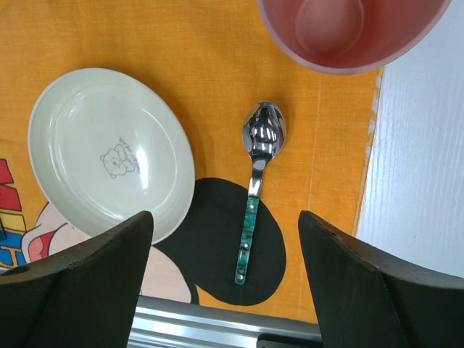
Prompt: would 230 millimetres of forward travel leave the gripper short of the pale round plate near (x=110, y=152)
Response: no

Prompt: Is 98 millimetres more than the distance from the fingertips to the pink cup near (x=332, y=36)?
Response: no

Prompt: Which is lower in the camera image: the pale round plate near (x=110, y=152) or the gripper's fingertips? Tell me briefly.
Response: The gripper's fingertips are lower in the camera image.

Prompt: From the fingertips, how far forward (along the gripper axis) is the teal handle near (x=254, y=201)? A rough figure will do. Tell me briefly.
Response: 90 millimetres from the fingertips.

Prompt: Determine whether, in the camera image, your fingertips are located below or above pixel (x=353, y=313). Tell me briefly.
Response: In the camera image, the fingertips are above pixel (x=353, y=313).

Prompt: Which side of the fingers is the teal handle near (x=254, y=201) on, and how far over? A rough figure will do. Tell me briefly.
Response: Roughly 27 millimetres to the right.

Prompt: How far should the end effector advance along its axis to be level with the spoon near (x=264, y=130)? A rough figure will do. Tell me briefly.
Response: Estimated 109 millimetres.

